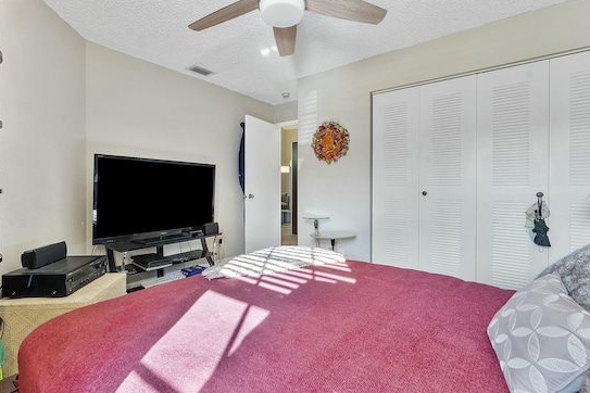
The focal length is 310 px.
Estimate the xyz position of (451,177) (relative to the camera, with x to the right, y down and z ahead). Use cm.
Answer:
(139, -17, 280)

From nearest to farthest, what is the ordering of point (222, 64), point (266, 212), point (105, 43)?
point (105, 43), point (222, 64), point (266, 212)

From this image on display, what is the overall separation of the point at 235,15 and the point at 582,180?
266 centimetres

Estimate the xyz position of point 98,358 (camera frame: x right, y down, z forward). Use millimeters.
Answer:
(-549, 452, 835)

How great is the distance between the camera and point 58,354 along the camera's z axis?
0.89m

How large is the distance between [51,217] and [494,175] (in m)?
3.58

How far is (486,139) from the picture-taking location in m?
2.64

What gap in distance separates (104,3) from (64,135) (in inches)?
42.5

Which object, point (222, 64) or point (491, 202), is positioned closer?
point (491, 202)

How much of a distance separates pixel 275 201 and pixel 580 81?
11.1 feet

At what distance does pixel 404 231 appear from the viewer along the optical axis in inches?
120

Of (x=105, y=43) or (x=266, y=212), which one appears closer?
(x=105, y=43)

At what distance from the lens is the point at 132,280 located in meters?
3.06

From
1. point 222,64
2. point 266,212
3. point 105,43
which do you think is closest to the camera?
point 105,43

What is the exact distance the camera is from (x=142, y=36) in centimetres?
268

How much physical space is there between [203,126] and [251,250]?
172cm

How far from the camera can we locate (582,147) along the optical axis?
2.29 metres

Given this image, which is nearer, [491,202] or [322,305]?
[322,305]

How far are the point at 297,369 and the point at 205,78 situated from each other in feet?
12.2

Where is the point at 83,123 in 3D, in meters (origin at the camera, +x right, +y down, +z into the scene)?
(-1.95, -0.68, 2.71)

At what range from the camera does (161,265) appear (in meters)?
2.95

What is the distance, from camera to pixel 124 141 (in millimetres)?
3043

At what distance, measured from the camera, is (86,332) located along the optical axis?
38.4 inches
